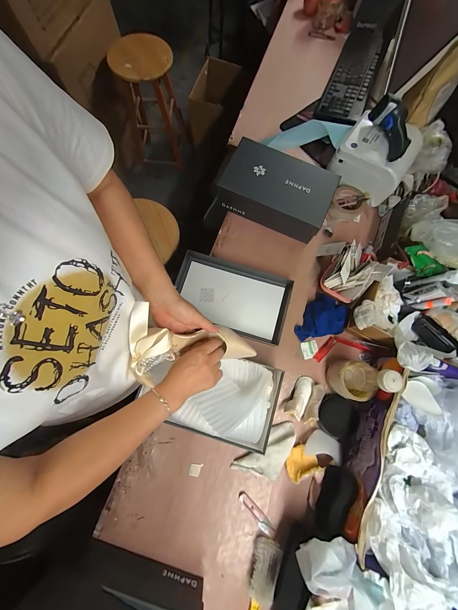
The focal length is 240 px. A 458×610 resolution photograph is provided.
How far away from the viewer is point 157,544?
512 millimetres

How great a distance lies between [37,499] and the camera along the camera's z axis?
0.26 metres

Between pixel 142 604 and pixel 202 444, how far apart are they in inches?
10.16

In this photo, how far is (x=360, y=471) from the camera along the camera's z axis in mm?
479

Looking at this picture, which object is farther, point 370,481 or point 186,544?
point 186,544

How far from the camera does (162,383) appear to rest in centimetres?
40.0

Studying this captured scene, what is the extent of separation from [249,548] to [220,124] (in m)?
1.61

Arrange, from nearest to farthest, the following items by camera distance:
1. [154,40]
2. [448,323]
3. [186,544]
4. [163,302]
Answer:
[163,302], [186,544], [448,323], [154,40]

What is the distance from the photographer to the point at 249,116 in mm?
1409

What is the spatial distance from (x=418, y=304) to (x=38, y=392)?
0.71 m

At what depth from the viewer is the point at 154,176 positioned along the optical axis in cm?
136.0

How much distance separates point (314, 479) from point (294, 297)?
0.44 metres

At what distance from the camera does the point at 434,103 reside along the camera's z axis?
0.66 metres

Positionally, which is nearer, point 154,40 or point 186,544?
point 186,544

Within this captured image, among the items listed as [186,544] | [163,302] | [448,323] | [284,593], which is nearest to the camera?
[163,302]

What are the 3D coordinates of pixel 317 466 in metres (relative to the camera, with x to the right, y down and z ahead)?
(0.198, 0.362, 0.529)

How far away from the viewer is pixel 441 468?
1.422 ft

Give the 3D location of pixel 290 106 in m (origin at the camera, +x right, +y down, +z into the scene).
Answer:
(0.322, -1.045, 1.247)

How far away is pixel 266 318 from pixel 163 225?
47.9 cm

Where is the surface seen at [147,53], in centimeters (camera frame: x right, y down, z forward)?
(-35.2, -108.5, 102.0)

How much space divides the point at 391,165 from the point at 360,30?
0.75 m

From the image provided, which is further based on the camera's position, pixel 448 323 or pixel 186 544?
pixel 448 323

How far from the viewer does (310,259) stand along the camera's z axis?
695mm
